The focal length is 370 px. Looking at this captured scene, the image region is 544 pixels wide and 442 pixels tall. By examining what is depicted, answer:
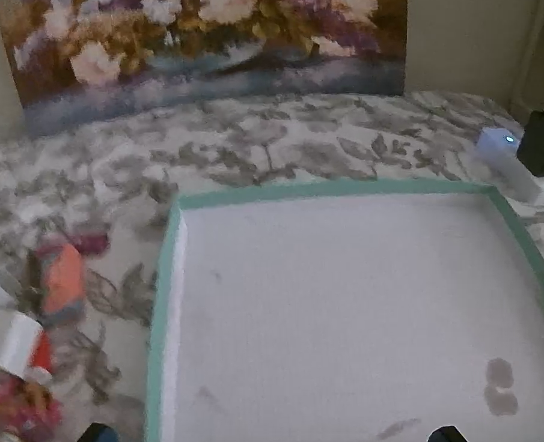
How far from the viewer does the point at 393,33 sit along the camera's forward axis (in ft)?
1.53

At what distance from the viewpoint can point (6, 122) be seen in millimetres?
563

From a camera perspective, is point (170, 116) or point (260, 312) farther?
point (170, 116)

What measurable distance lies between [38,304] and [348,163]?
0.32m

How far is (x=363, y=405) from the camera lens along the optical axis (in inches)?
7.77

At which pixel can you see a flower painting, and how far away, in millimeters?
[196,9], 449 millimeters

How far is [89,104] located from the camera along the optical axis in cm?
51.2

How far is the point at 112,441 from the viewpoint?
0.09 metres

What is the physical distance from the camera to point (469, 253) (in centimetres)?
28.3

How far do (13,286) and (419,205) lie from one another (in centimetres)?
38.9

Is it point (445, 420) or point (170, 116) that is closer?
point (445, 420)

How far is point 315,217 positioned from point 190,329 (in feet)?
0.46

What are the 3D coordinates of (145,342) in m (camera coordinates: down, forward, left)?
(0.083, 0.241, 0.090)

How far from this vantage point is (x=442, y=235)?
0.30 metres

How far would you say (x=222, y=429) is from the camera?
0.627 ft

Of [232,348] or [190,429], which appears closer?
[190,429]

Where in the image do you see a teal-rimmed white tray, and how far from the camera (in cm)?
(157, 351), 20.7 cm

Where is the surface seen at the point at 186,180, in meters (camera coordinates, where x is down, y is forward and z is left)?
(-0.044, 0.376, 0.087)

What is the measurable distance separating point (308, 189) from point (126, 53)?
1.206 feet
